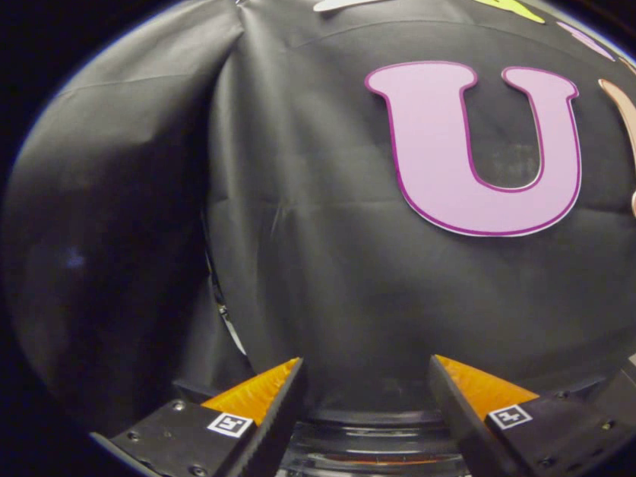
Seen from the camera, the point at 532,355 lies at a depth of 24.1 centimetres.
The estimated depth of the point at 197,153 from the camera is 27.6 centimetres.
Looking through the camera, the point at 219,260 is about 31.9 centimetres away.
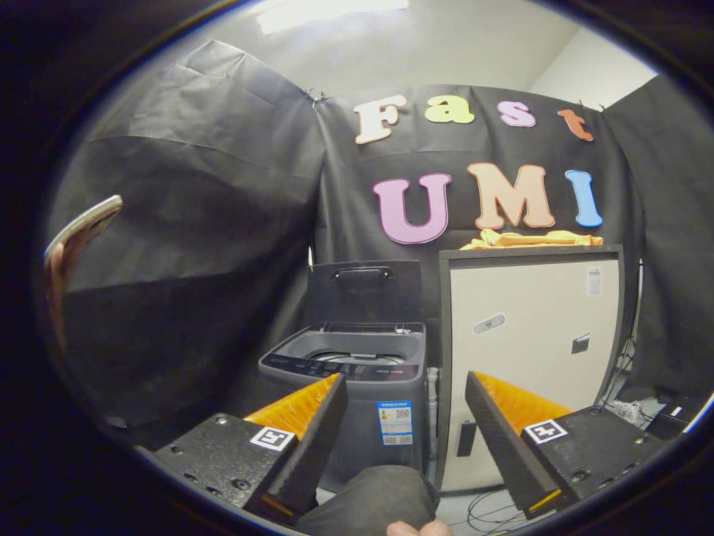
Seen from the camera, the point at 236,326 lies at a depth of 60.7 centimetres.
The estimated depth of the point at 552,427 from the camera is 4.6 centimetres.
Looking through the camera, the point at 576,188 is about 65.4 centimetres away.
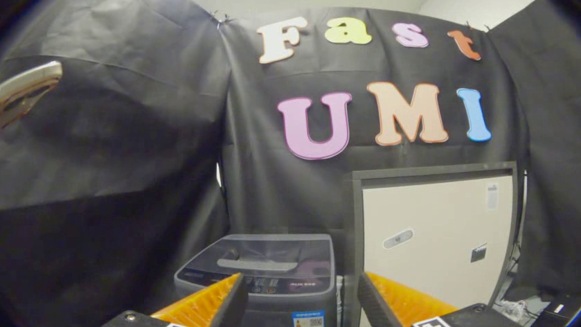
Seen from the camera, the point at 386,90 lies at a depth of 63.1 centimetres.
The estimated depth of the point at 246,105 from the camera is 70.7 centimetres.
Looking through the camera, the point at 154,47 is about 45.2 centimetres away.
